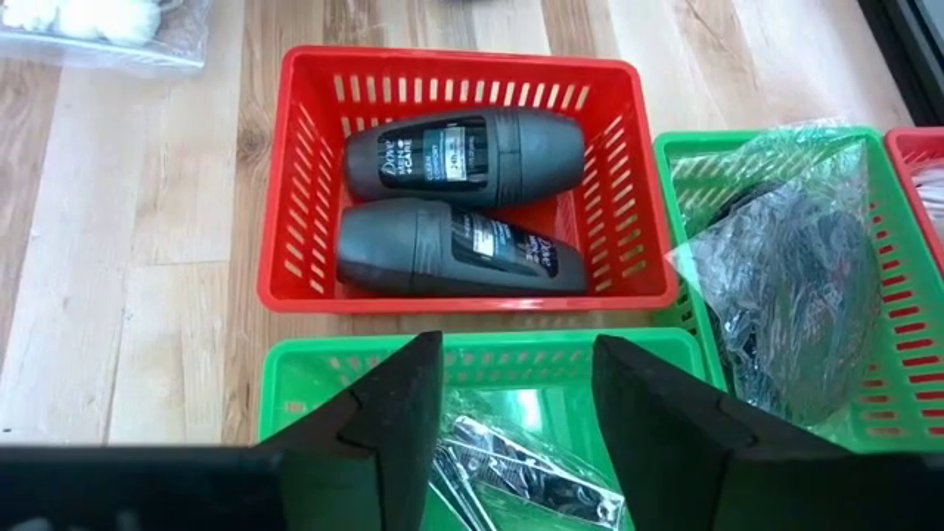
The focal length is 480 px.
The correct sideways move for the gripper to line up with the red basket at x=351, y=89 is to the left.
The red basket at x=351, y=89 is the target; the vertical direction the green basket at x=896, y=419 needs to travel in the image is up.
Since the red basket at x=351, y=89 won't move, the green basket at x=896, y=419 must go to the left in the image to meet it.
